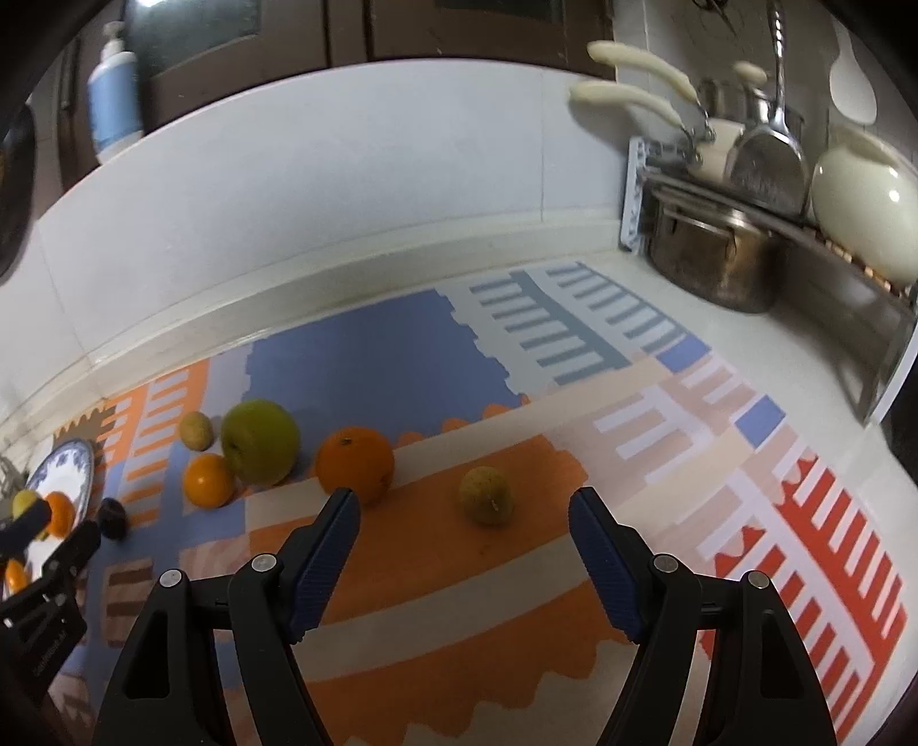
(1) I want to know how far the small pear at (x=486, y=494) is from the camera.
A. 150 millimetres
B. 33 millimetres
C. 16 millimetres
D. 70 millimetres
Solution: A
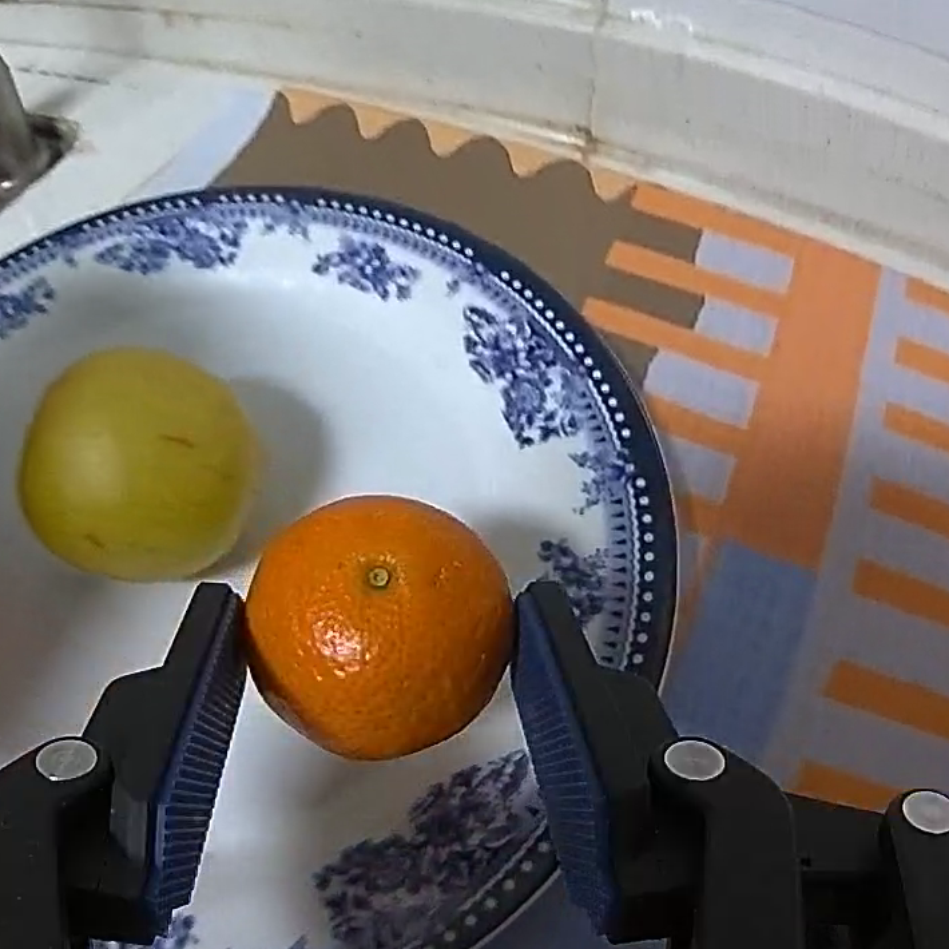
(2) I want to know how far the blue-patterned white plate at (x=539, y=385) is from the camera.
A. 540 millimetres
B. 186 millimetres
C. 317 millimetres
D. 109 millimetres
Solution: B
